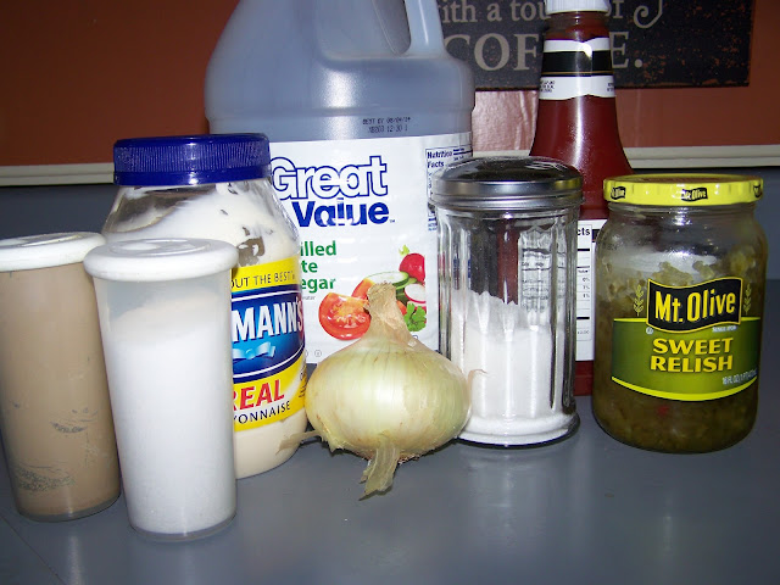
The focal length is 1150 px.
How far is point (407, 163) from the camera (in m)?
0.641
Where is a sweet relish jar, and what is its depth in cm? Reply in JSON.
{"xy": [680, 311], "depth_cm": 58.4}
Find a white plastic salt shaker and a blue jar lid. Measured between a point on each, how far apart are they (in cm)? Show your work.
White plastic salt shaker: at (170, 380), depth: about 51.6 cm
Blue jar lid: at (190, 160), depth: about 54.5 cm
Gap in the image plane: about 10.2 cm
Depth gap = 54.5 - 51.6 = 2.9 cm
Straight-line distance = sqrt(gap in the image plane^2 + depth gap^2) = sqrt(10.2^2 + 2.9^2) = 10.6 cm
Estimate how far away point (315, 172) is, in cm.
63.7
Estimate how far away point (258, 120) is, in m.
0.662
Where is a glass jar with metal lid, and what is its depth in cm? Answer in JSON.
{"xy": [510, 291], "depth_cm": 63.0}
